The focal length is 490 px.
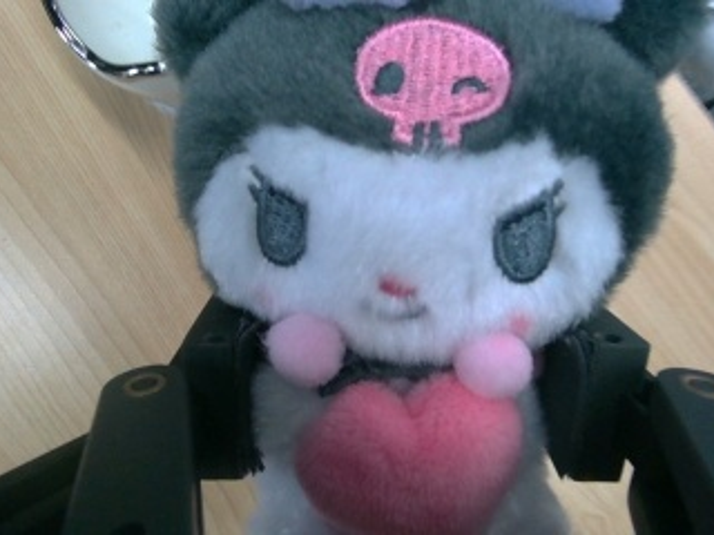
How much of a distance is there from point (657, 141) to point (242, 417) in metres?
0.072

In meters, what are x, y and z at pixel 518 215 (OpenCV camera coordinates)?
(0.022, -0.007, 0.065)

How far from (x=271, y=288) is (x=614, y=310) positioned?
28.3cm

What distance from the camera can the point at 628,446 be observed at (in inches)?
2.90

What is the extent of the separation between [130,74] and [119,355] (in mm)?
160

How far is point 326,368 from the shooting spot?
7.2 cm

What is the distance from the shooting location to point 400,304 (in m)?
0.068

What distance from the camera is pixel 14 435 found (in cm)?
27.4

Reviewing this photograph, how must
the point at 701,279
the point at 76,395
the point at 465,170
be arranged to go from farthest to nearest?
the point at 701,279, the point at 76,395, the point at 465,170

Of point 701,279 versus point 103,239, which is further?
point 701,279

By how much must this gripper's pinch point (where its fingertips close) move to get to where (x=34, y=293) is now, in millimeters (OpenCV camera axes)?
(-195, 9, 165)

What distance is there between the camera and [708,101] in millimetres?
926

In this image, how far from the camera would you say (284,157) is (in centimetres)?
6.5

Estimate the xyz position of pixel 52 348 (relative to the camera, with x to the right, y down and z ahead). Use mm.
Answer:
(-177, 47, 277)

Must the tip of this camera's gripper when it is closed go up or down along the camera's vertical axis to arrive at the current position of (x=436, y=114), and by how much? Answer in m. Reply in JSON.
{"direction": "up", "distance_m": 0.026}

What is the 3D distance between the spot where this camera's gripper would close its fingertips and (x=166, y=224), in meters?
0.211

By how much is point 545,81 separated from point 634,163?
1.7cm

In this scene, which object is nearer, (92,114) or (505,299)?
(505,299)

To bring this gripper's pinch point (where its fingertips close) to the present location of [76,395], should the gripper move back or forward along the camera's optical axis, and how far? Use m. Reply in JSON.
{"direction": "forward", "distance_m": 0.165}

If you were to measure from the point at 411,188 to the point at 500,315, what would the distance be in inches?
0.89

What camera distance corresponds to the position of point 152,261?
11.12 inches

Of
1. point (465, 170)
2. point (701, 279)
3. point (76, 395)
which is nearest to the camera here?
point (465, 170)

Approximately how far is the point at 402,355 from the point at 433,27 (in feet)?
0.146

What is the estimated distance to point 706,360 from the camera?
30.1cm

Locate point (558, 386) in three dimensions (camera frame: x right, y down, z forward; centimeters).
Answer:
(3.2, 1.9, 7.8)

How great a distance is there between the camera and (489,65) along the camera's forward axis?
61mm

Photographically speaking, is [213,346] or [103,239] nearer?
[213,346]
